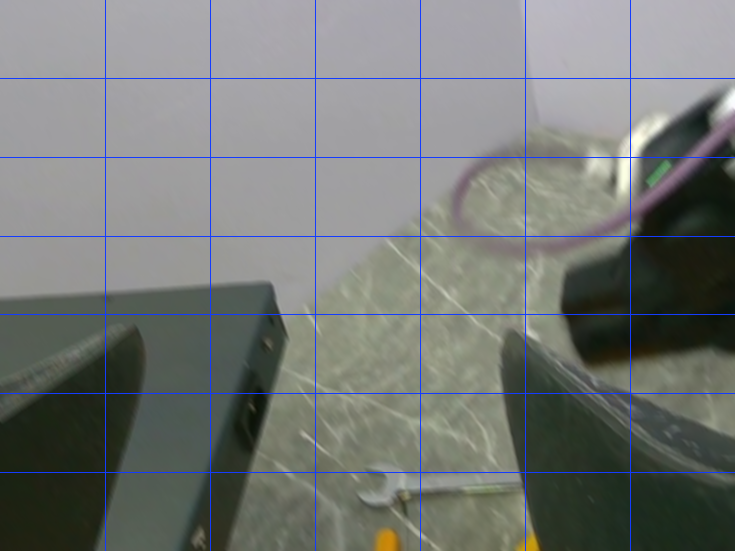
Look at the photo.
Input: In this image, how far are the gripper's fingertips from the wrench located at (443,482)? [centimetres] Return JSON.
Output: {"value_cm": 43.5}
